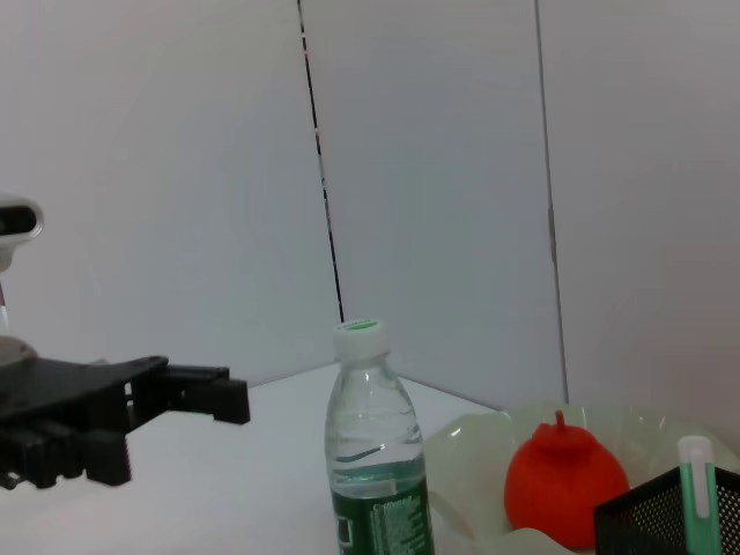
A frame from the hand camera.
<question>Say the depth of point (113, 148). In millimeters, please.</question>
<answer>Point (113, 148) is at a depth of 809 millimeters.</answer>
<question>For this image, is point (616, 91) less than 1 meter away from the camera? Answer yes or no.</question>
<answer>yes</answer>
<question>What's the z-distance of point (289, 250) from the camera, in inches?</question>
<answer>The distance between the lens and point (289, 250) is 36.8 inches.</answer>
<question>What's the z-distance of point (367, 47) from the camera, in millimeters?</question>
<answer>The distance between the lens and point (367, 47) is 795 millimeters.</answer>
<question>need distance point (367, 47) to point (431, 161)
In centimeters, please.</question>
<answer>Measured in 3D, the distance from point (367, 47) to point (431, 161) is 16.1 centimeters.</answer>
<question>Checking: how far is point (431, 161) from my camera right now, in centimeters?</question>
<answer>Point (431, 161) sits 74.4 centimeters from the camera.</answer>
